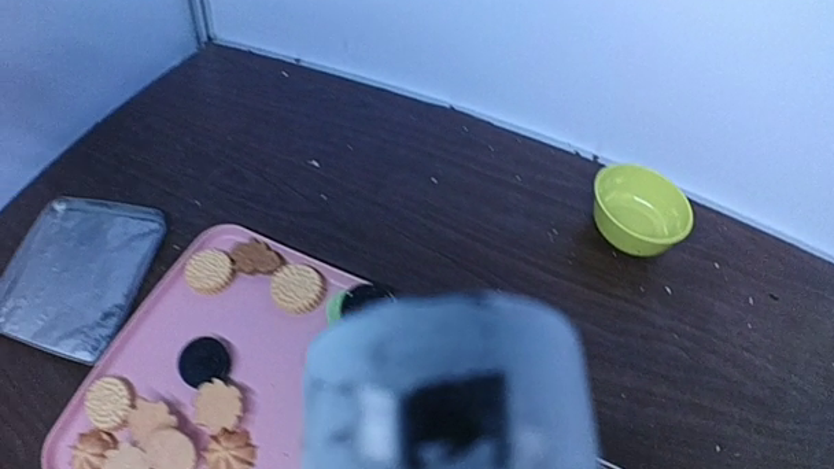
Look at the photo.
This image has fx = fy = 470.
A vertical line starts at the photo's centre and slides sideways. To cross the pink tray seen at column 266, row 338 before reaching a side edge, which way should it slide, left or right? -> Left
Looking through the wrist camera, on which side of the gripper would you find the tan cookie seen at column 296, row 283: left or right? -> Left
